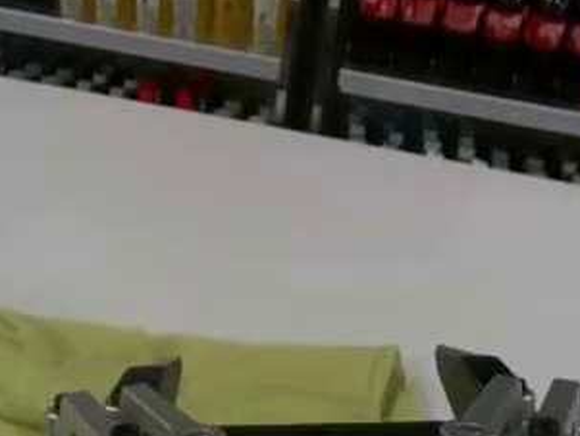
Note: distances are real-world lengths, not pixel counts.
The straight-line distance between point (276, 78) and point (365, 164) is 57.4 cm.
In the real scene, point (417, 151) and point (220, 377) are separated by 97.8 cm, point to point.
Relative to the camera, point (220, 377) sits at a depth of 34.5 cm.
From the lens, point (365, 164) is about 60.5 cm away.
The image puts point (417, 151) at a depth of 125.5 cm.
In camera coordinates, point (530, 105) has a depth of 107.5 cm.
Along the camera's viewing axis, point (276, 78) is 113.6 cm out.
